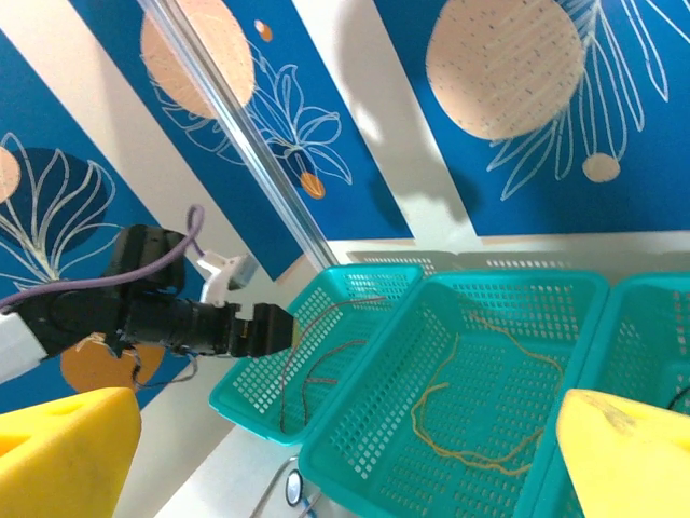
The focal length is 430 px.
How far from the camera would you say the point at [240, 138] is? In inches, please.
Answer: about 32.1 in
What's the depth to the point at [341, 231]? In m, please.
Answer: about 0.872 m
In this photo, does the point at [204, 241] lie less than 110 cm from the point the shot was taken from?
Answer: yes
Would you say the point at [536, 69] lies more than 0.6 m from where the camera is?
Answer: no
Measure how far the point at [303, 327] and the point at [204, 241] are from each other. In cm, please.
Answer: about 24.8 cm
